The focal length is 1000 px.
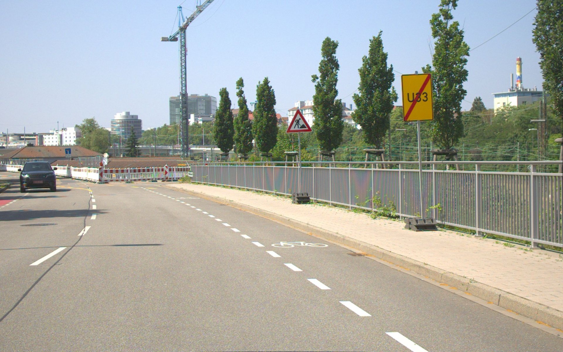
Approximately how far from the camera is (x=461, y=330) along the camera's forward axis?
9067mm

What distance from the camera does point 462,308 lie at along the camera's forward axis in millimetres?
10342

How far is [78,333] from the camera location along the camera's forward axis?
28.7ft

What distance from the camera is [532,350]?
8.12 m

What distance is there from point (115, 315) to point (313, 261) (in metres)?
5.65

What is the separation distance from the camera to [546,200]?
14.9 m

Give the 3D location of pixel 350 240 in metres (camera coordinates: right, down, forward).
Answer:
(1.30, 1.23, 18.40)

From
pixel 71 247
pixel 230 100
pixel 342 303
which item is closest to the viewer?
pixel 342 303

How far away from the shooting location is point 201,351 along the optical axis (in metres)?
7.97

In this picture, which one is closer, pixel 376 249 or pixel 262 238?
pixel 376 249

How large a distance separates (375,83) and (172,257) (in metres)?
16.2

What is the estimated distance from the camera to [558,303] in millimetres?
9843

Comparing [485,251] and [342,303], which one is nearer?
[342,303]

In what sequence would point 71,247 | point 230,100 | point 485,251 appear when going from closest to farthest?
point 485,251 < point 71,247 < point 230,100

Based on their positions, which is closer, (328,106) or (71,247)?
(71,247)

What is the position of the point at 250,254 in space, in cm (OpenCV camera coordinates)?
(-47, 131, 1619)

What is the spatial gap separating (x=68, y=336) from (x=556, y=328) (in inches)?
172

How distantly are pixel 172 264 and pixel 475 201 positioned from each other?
6245mm

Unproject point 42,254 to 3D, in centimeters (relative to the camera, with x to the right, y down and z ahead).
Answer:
(-388, 133, 1642)

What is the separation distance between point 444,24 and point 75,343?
56.5 feet

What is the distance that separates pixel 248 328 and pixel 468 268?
476 cm

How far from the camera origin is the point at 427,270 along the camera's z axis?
43.9 feet

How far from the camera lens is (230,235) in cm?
2025
